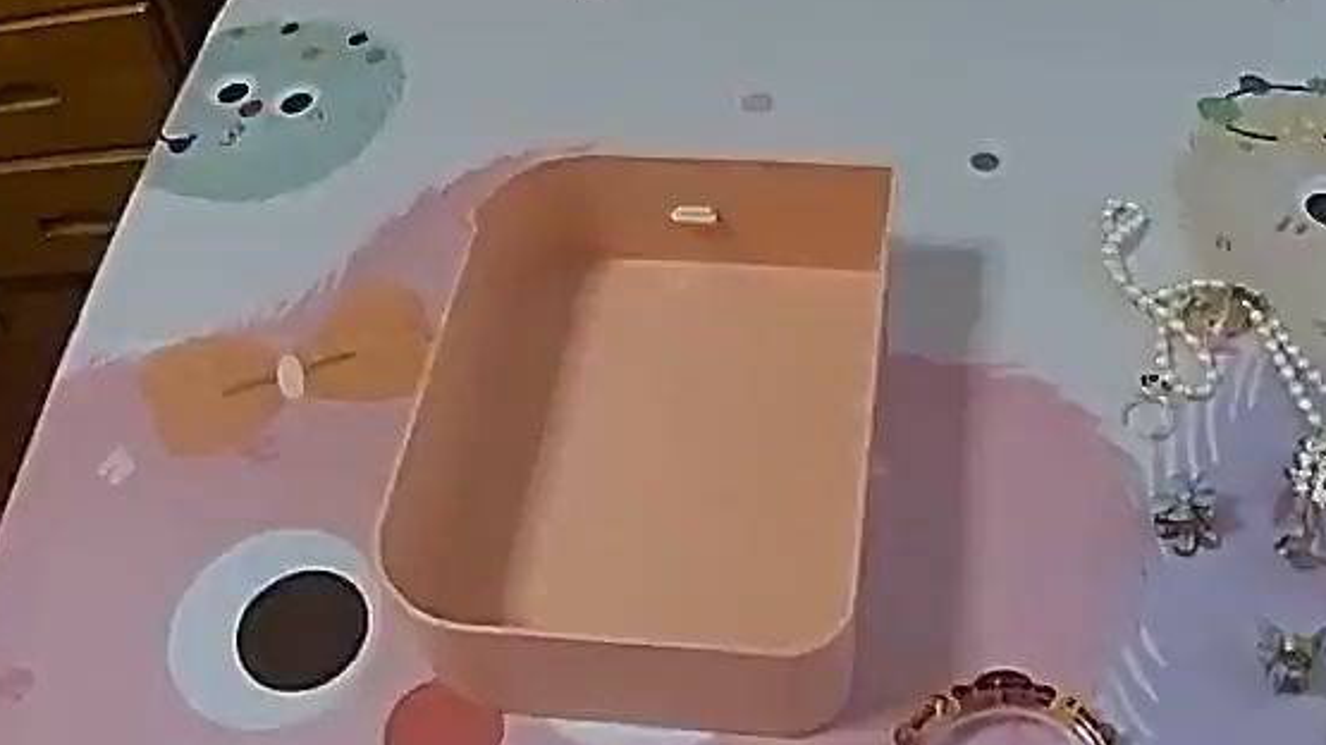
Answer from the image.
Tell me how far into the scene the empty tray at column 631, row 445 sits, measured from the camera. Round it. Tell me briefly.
Roughly 18 inches from the viewpoint.
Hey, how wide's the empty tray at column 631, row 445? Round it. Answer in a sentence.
I'd estimate 5 inches.
